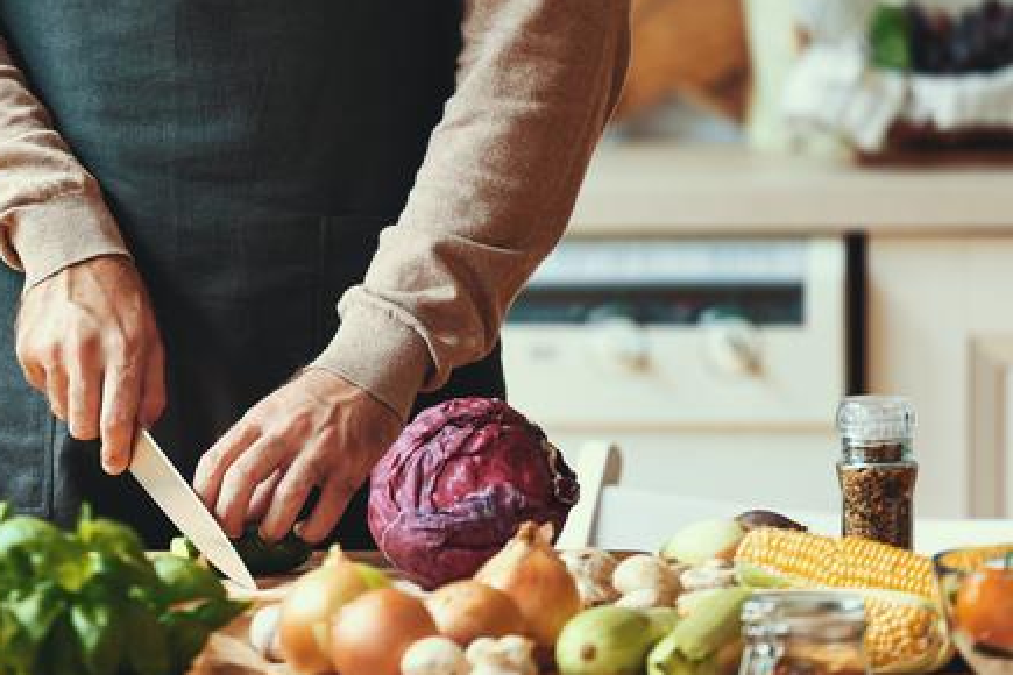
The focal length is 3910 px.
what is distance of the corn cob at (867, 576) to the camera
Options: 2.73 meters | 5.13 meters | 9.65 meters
2.73 meters
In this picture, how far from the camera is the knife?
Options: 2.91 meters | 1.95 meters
2.91 meters
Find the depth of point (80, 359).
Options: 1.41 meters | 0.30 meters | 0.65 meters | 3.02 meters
3.02 meters
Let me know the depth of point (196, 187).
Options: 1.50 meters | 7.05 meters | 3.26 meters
3.26 meters
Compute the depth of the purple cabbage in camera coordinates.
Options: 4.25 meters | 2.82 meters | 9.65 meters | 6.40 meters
2.82 meters
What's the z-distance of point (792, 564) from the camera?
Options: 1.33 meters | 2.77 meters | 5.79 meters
2.77 meters
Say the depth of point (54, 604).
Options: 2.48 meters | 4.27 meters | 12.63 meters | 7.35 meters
2.48 meters
